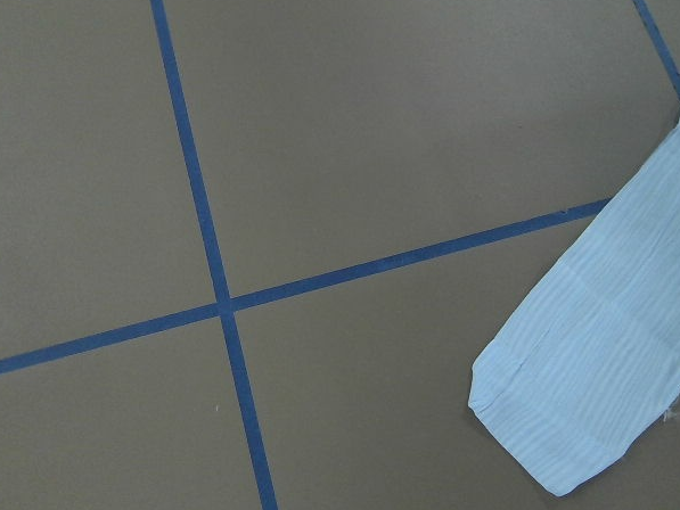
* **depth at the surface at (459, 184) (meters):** 0.41
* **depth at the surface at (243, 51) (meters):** 0.44
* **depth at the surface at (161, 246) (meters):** 0.40
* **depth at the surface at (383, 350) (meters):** 0.38
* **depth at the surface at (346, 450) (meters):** 0.36
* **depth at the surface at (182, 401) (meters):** 0.37
